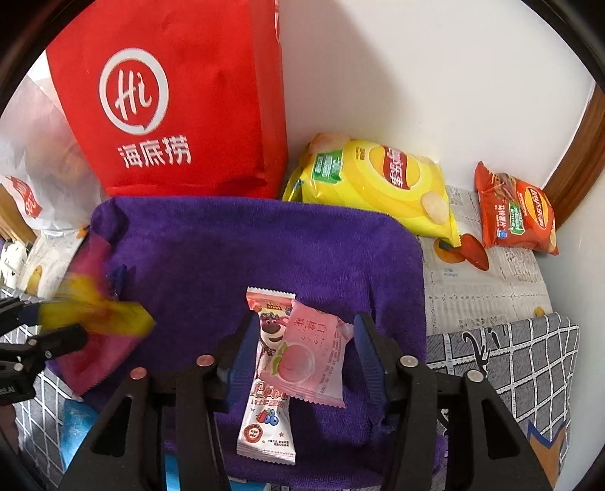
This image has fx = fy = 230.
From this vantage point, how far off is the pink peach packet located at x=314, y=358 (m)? 0.13 meters
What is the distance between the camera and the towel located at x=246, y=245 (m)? 0.20 meters
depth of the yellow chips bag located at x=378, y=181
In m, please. 0.21 meters
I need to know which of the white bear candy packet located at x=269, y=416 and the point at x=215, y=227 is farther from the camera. the point at x=215, y=227
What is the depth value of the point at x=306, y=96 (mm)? 211 millimeters
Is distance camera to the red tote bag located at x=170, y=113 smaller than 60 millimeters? no
